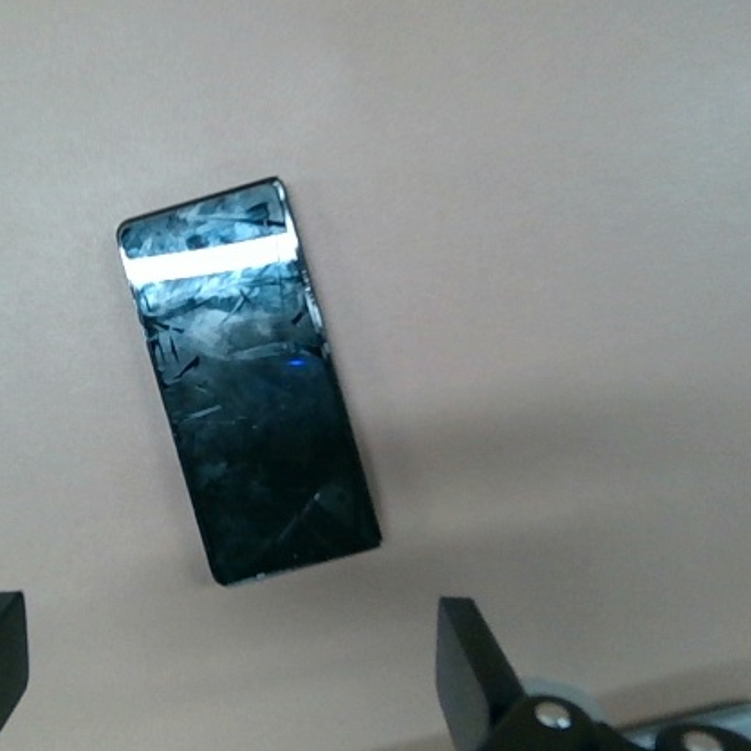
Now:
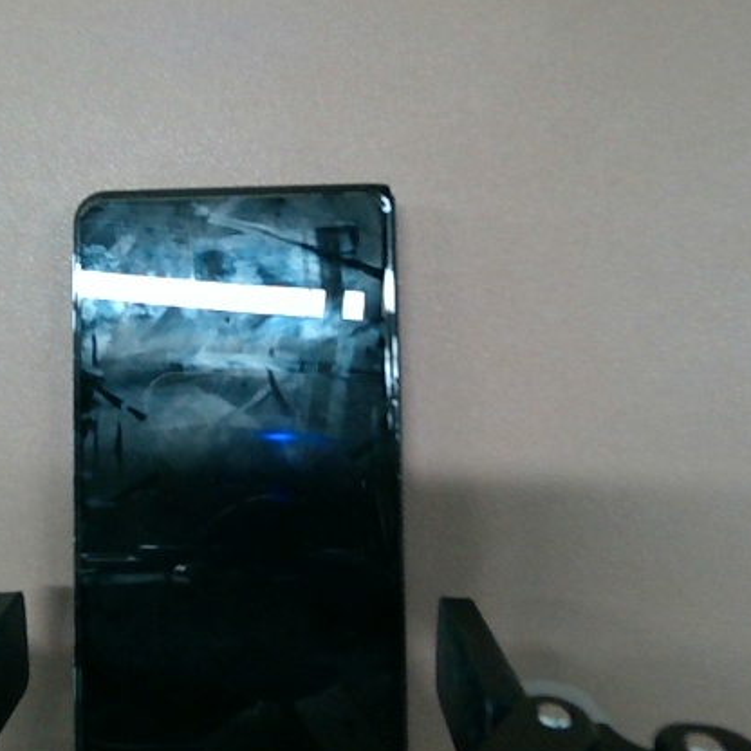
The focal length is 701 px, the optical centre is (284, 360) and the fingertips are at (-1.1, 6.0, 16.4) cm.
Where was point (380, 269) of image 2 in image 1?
[283, 223]
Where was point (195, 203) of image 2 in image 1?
[178, 212]
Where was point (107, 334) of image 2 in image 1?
[151, 294]
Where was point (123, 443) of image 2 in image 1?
[176, 347]
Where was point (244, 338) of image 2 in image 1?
[223, 279]
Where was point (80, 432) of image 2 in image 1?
[152, 350]
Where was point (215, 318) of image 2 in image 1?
[205, 275]
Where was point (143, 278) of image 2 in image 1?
[162, 256]
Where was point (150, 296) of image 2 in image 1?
[168, 275]
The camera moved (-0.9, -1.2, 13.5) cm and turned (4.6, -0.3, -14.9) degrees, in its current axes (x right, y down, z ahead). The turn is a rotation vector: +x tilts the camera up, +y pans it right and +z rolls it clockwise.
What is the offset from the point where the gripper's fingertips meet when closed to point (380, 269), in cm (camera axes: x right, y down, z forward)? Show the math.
In image 1: (283, 223)
Lens distortion: small
With the camera's turn undone = (283, 223) rotated by (-4.6, 0.3, 14.9) degrees = (314, 285)
Disparity in x = 314 - 380 = -66 px
Pixels from centre = 314 - 284 = 30 px
Depth = (focal length * move right - pixels from centre * move ahead) / disparity = (701 * (-0.9) - 30 * 13.5) / (-66) = (-630.9 - 405) / (-66) = -1035.9 / (-66) = 15.7 cm
Right of the camera = (x - centre x) * depth / focal length = (380 - 284) * 15.7 / 701 = 2.2 cm
Down from the camera = (y - centre y) * depth / focal length = (269 - 360) * 15.7 / 701 = -2.0 cm
From the fingertips = (right, down, depth) - fingertips = (2.2, -2.0, 15.7) - (-1.1, 6.0, 16.4) = (3.3, -8.0, -0.7) cm
Between the fingers? no
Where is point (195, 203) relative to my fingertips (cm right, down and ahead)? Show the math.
In image 1: (178, 212)
Lens distortion: small
With the camera's turn undone = (178, 212) rotated by (-4.6, 0.3, 14.9) degrees = (217, 248)
Disparity in y = 248 - 203 = 45 px
Pixels from centre = 248 - 360 = -112 px
Depth = (focal length * move down - pixels from centre * move ahead) / disparity = (701 * (-1.2) - (-112) * 13.5) / 45 = (-841.2 - (-1512)) / 45 = 670.8 / 45 = 14.9 cm
Right of the camera = (x - centre x) * depth / focal length = (195 - 284) * 14.9 / 701 = -1.9 cm
Down from the camera = (y - centre y) * depth / focal length = (203 - 360) * 14.9 / 701 = -3.3 cm
From the fingertips = (right, down, depth) - fingertips = (-1.9, -3.3, 14.9) - (-1.1, 6.0, 16.4) = (-0.8, -9.3, -1.5) cm
Between the fingers? no
